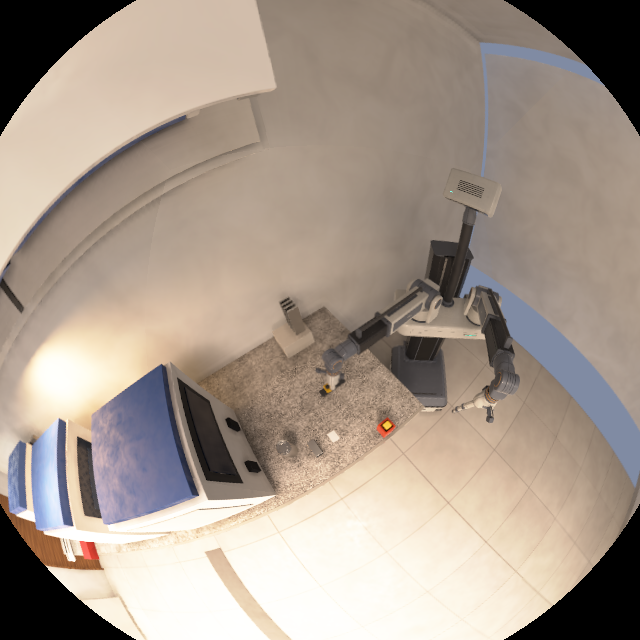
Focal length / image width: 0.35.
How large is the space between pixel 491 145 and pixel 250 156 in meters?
2.71

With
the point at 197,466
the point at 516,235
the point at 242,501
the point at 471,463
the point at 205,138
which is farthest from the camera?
the point at 516,235

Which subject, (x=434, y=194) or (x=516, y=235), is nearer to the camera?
(x=434, y=194)

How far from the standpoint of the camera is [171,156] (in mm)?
316

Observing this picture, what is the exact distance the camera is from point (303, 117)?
648mm

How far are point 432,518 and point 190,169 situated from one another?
7.533 feet

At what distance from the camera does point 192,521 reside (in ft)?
1.50

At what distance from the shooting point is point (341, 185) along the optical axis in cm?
96.4

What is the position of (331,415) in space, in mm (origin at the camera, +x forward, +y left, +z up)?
(980, -54, -449)

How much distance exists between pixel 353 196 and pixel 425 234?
2.964ft

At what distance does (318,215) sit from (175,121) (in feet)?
2.68

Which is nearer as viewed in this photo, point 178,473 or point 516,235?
point 178,473

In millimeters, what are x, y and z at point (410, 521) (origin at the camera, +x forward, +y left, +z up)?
(1078, -677, -1508)

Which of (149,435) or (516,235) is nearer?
(149,435)

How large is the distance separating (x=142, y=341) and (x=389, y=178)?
159.5 cm

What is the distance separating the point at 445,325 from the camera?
1.00 meters

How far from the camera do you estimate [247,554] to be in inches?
39.59

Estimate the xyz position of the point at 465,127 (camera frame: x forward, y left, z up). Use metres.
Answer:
(1.060, -1.210, 1.601)

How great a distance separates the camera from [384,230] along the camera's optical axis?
1.33m

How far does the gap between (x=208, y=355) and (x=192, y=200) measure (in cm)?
82.1

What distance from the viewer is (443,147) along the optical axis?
110.7cm

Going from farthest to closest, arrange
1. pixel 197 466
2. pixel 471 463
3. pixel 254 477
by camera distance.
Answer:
pixel 471 463, pixel 254 477, pixel 197 466

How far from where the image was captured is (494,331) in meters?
0.60
